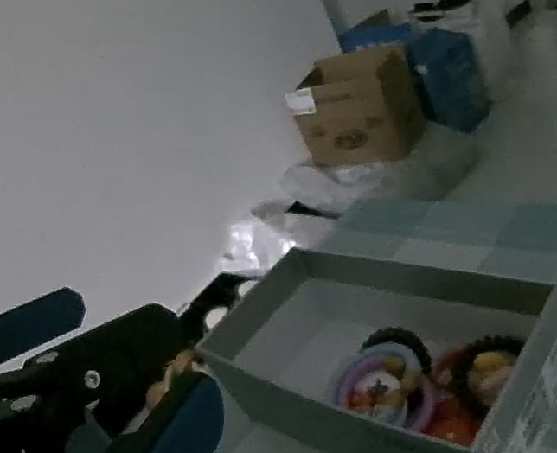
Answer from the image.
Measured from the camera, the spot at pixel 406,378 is 0.258 meters away.
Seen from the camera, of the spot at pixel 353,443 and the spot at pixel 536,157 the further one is the spot at pixel 536,157.
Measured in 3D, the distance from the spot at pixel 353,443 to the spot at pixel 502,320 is 0.100 meters.
